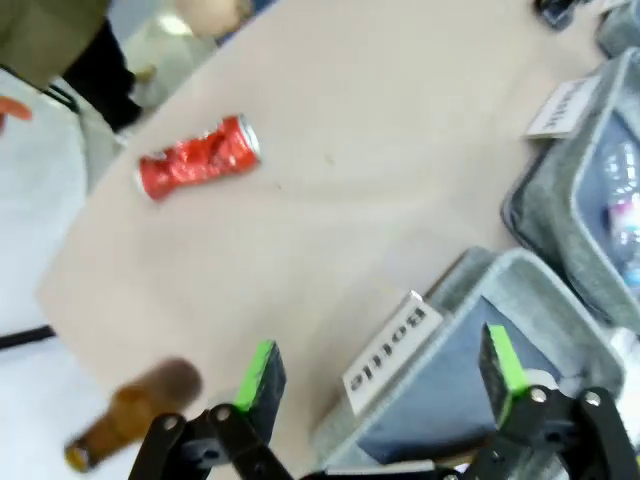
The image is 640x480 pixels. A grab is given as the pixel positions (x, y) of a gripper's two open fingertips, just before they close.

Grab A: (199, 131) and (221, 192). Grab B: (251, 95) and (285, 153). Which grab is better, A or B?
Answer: A

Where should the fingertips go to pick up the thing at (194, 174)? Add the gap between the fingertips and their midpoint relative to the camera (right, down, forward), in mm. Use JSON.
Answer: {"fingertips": [[186, 139], [219, 189]], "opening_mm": 69, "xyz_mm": [-121, -84, 355]}

